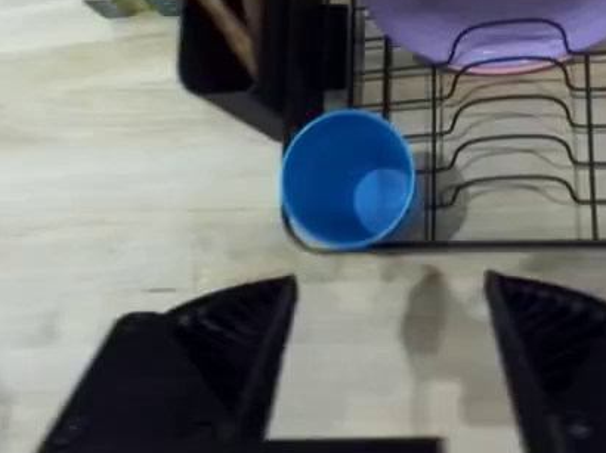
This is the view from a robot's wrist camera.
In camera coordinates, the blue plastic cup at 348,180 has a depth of 38.0 centimeters.
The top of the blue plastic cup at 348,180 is 11.6 centimeters above the table.
